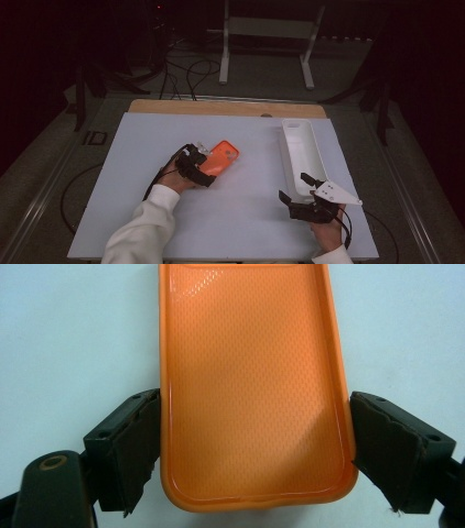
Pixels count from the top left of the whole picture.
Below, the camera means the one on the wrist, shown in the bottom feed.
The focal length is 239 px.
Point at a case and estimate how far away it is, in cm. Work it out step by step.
Location: (254, 384)
Edge pixels: (161, 388), (345, 386)
Size in the image = sqrt((345 - 161)^2 + (388 - 386)^2) = 184 px
Physical size: about 7.0 cm
Depth = focal length * physical size / size in the image = 239 * 7.0 / 184 = 9.1 cm
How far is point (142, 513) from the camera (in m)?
0.12
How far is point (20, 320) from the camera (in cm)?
15.4
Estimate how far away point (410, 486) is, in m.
0.06
